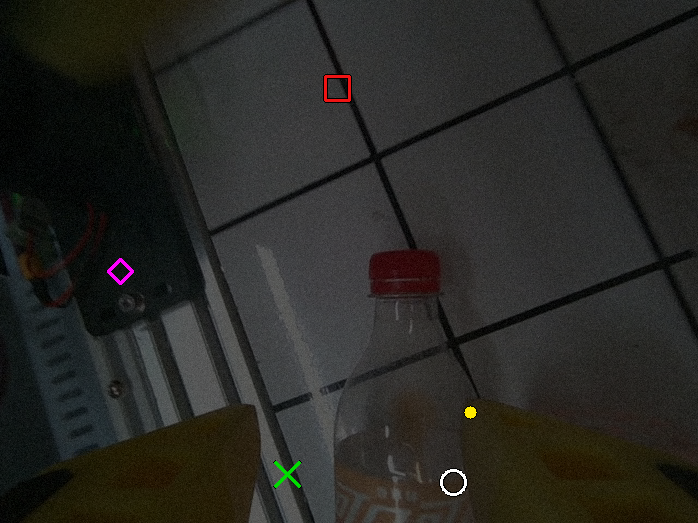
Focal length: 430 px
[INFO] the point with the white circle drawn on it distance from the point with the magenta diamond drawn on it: 20 cm
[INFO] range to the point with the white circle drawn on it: 16 cm
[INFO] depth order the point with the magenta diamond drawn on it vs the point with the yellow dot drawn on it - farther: The point with the magenta diamond drawn on it
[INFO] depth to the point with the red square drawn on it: 22 cm
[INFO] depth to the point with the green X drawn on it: 22 cm
